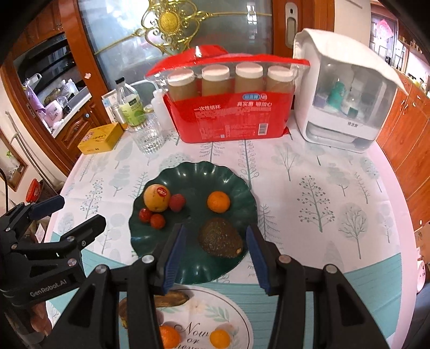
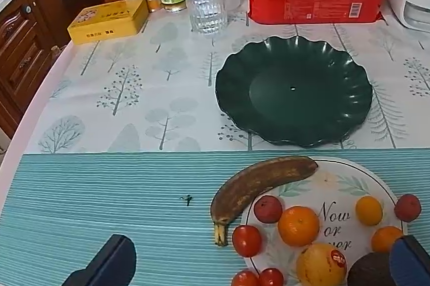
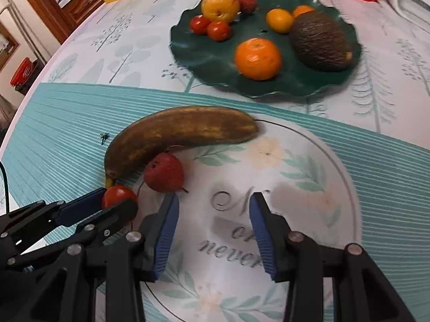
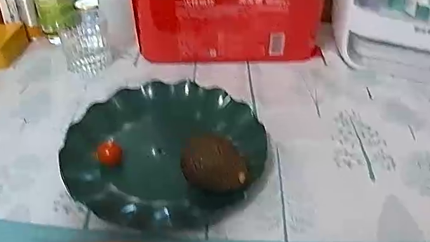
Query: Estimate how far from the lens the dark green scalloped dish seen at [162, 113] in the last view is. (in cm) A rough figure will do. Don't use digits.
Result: fifty-one centimetres
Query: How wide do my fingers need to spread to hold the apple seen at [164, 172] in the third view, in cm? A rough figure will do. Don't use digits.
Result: three centimetres
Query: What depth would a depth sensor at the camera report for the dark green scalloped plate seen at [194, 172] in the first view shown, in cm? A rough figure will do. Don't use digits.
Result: thirty-four centimetres
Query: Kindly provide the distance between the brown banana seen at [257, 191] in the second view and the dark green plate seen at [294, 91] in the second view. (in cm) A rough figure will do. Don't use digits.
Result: nineteen centimetres
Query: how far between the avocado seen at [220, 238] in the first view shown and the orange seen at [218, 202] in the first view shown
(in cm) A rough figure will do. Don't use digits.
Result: seven centimetres
